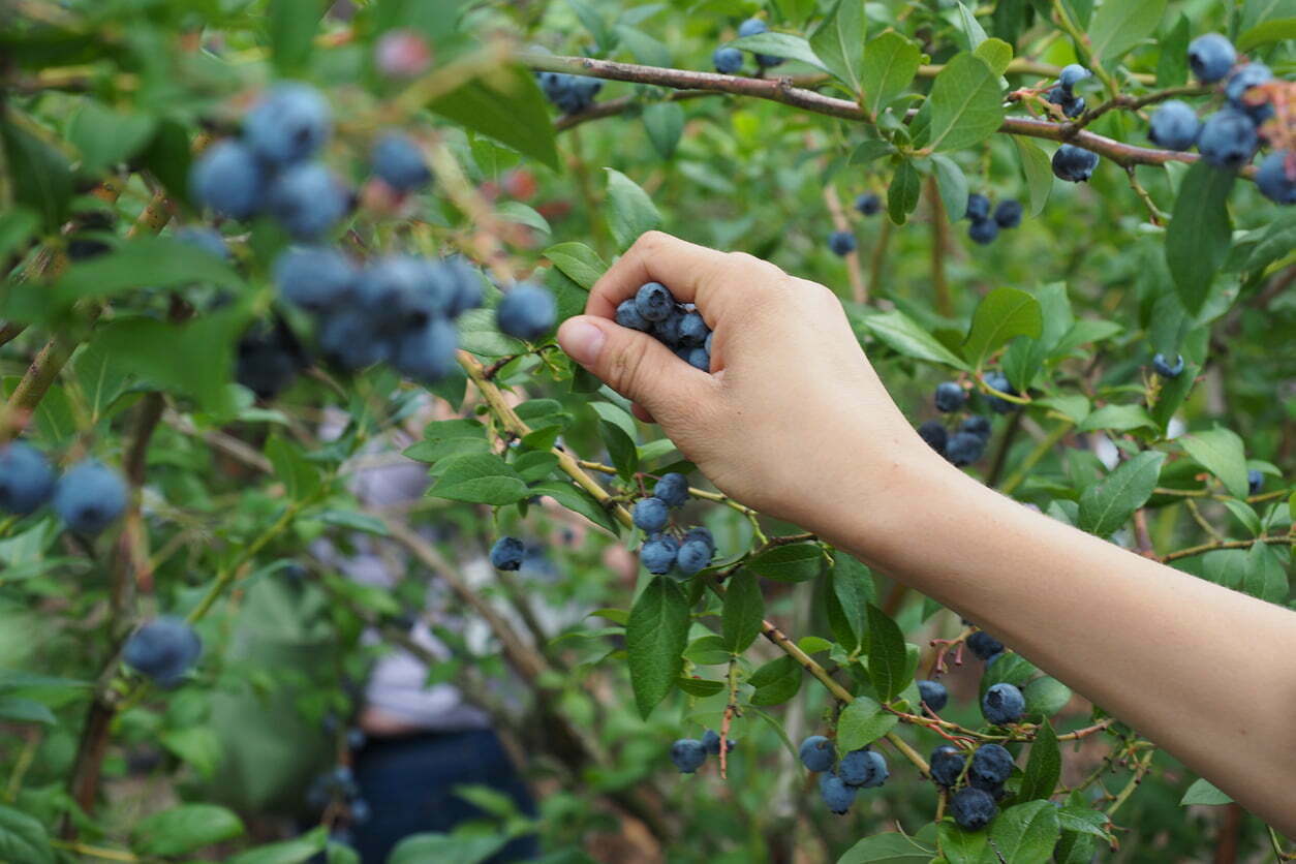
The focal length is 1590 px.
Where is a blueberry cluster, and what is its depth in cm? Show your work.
Location: (669, 322)
Edge pixels: (633, 297), (710, 353)
Apparent size = √((710 − 633)² + (353 − 297)²) = 95 px
Real size ≈ 2.9 cm
Depth = focal length × real size ÷ apparent size = 1590 × 2.9 ÷ 95 = 48.5 cm
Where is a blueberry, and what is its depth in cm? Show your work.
Location: (288, 123)
Edge pixels: (248, 146), (327, 102)
Apparent size = √((327 − 248)² + (146 − 102)²) = 90 px
Real size ≈ 1.6 cm
Depth = focal length × real size ÷ apparent size = 1590 × 1.6 ÷ 90 = 28.3 cm
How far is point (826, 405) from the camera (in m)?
0.436
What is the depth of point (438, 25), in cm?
30.8
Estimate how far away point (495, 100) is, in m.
0.328
